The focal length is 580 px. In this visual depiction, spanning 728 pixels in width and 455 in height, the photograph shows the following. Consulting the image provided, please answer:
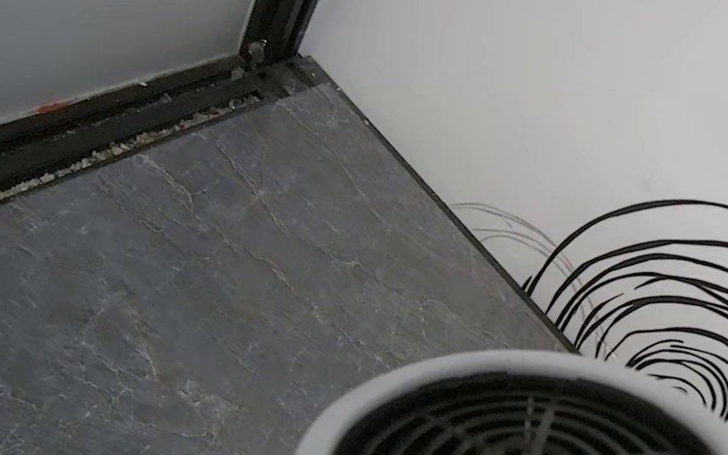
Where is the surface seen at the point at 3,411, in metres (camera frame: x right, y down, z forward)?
(-0.144, 0.074, 0.280)

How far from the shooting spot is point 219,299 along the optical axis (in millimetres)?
346

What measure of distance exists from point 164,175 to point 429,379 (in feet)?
1.034

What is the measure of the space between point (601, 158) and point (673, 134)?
0.054 m

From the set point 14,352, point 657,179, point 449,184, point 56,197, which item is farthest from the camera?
point 449,184

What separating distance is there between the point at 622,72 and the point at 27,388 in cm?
36.3

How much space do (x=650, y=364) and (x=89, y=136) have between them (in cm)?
42.2

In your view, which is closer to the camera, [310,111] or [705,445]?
[705,445]

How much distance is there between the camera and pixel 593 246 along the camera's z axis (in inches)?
17.01

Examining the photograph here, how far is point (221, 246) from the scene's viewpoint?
0.366m

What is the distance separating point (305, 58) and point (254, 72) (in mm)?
51

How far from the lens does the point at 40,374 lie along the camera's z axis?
0.960ft

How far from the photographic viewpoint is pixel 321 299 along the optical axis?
0.372 meters

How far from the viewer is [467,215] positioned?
1.615 ft

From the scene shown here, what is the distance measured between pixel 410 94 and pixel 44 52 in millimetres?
228

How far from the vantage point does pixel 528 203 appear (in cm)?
45.3

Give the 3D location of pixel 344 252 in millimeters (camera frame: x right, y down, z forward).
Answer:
(-9, 18, 400)

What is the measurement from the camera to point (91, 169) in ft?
1.188

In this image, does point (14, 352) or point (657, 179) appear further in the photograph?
point (657, 179)

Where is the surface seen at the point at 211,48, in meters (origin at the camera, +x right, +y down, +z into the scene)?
(-0.104, -0.121, 0.501)

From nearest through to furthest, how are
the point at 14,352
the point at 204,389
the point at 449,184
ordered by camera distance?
the point at 14,352 → the point at 204,389 → the point at 449,184

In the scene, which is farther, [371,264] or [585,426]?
[371,264]

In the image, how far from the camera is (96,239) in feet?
1.112
